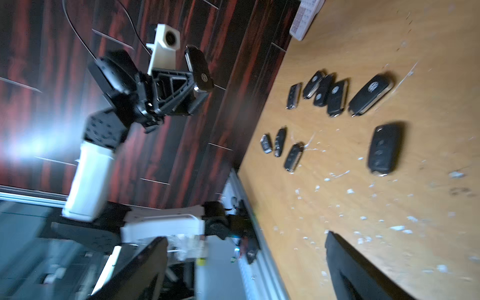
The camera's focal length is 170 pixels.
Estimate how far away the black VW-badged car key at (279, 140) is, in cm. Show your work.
Physical size ≈ 8.1 cm
Opposite edges: (276, 156), (282, 127)
Size in pixels = sqrt((282 - 276)^2 + (156 - 127)^2) = 30 px
Distance from the camera = focal length * physical size / size in pixels = 170 * 8.1 / 30 = 45.9 cm
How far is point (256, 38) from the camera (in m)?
0.648
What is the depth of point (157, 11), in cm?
54.8
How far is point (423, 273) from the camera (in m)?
0.180
